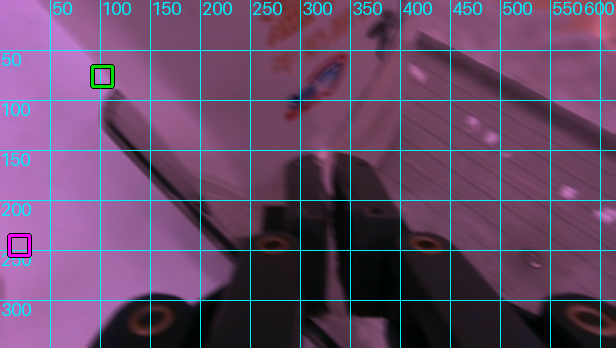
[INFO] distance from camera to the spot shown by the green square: 0.216 m
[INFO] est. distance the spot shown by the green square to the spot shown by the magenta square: 0.104 m
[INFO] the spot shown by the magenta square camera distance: 0.177 m
